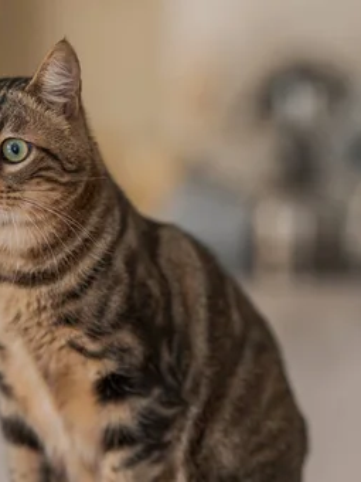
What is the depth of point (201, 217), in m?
2.644
